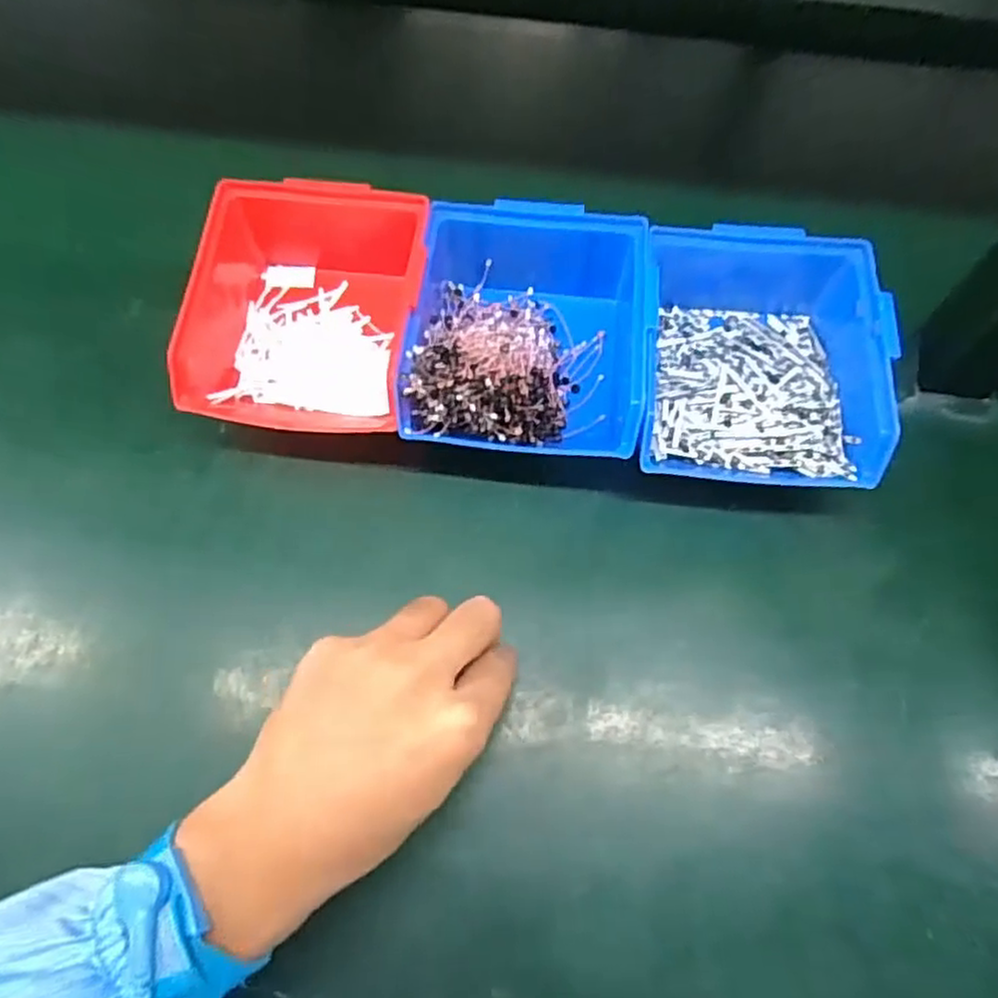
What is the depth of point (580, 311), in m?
0.350
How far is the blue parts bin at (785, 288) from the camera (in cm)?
38.5
